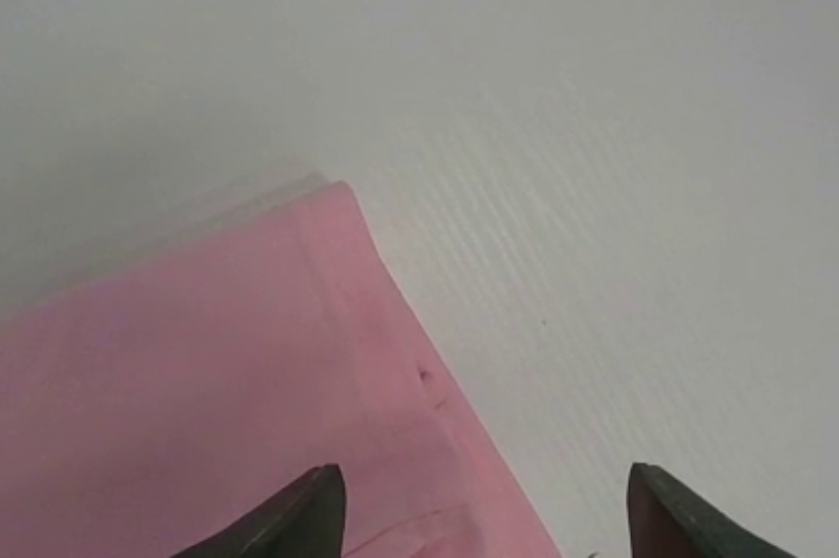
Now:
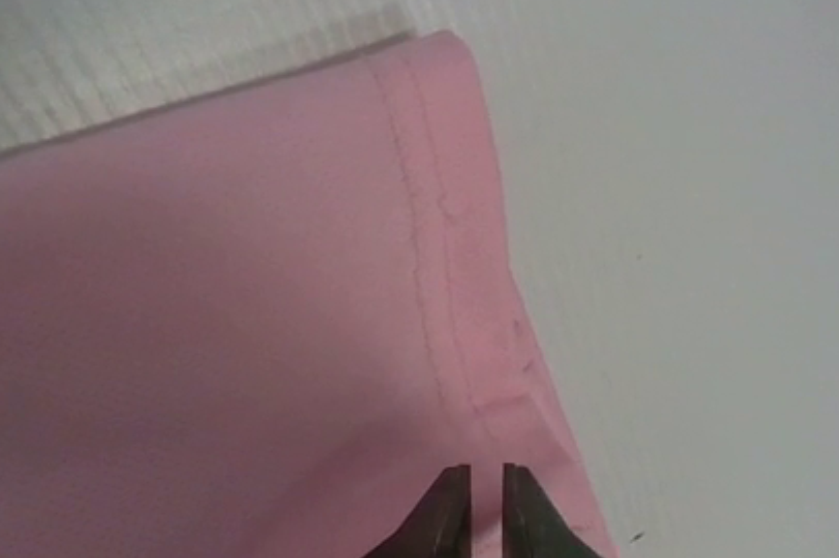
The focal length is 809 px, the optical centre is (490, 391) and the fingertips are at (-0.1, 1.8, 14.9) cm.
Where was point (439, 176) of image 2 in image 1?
[335, 269]
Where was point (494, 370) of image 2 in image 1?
[409, 404]
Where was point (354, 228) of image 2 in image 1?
[292, 314]
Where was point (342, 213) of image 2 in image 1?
[282, 305]
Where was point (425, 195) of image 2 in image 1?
[328, 282]
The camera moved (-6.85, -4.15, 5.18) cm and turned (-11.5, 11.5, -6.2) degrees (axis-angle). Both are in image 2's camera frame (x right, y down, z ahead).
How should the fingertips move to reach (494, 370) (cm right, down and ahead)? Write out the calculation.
In image 1: (409, 404)
Lens distortion: small
Without the rotation = (409, 404) rotated by (11.5, -11.5, 6.2) degrees = (244, 218)
Shift in x = 244 − 494 = -250 px
Pixels from centre = 244 − 490 = -246 px
Depth = (focal length × move right − pixels from centre × move ahead) / shift = (809 × (-6.85) − (-246) × 5.18) / (-250) = (-5541.65 − (-1274.28)) / (-250) = -4267.37 / (-250) = 17.1 cm
Right of the camera = (x − centre x) × depth / focal length = (494 − 490) × 17.1 / 809 = 0.1 cm
Down from the camera = (y − centre y) × depth / focal length = (370 − 391) × 17.1 / 809 = -0.4 cm
Offset = (right, down, depth) − fingertips = (0.1, -0.4, 17.1) − (-0.1, 1.8, 14.9) = (0.2, -2.2, 2.2) cm
Between the fingers? no
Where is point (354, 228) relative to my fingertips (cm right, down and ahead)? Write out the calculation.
In image 1: (292, 314)
Lens distortion: small
Without the rotation = (292, 314) rotated by (11.5, -11.5, 6.2) degrees = (115, 98)
Shift in x = 115 − 354 = -239 px
Pixels from centre = 115 − 490 = -375 px
Depth = (focal length × move right − pixels from centre × move ahead) / shift = (809 × (-6.85) − (-375) × 5.18) / (-239) = (-5541.65 − (-1942.5)) / (-239) = -3599.15 / (-239) = 15.1 cm
Right of the camera = (x − centre x) × depth / focal length = (354 − 490) × 15.1 / 809 = -2.5 cm
Down from the camera = (y − centre y) × depth / focal length = (228 − 391) × 15.1 / 809 = -3.0 cm
Offset = (right, down, depth) − fingertips = (-2.5, -3.0, 15.1) − (-0.1, 1.8, 14.9) = (-2.4, -4.8, 0.2) cm
Between the fingers? no
